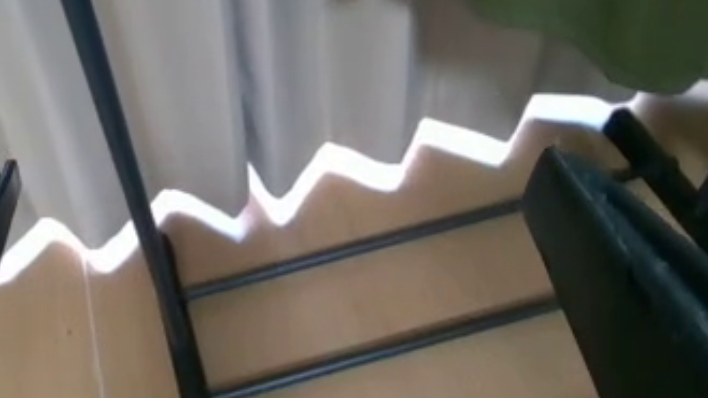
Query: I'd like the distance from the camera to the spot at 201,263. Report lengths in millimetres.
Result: 1054
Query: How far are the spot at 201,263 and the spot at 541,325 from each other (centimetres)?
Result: 49.5
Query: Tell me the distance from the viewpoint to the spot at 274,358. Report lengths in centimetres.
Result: 98.8
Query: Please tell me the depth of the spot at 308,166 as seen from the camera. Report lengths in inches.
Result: 43.2
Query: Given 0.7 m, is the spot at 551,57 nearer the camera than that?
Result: no
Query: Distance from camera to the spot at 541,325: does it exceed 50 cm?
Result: yes
